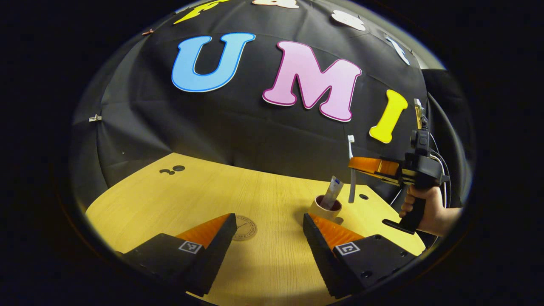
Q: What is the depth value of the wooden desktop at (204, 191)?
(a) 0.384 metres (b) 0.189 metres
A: a
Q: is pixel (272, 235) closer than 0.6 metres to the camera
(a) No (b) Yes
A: b
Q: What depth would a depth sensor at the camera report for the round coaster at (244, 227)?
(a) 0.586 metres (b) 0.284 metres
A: b
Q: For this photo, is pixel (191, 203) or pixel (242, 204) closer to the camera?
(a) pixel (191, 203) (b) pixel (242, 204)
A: a
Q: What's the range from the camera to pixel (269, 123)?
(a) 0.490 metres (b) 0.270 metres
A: a
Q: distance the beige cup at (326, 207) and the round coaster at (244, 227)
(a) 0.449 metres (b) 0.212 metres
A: b
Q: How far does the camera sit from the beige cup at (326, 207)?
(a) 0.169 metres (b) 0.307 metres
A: b
